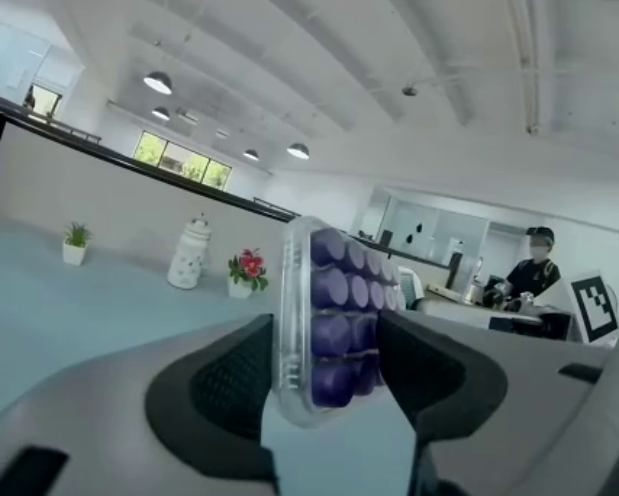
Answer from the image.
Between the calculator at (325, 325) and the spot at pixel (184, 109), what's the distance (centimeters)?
665.1 centimeters
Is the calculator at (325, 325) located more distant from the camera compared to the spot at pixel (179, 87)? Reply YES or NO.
NO
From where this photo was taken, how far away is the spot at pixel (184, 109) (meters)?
4.613 meters
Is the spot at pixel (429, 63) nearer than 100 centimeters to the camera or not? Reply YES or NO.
NO
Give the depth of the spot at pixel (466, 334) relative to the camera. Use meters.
0.065 meters
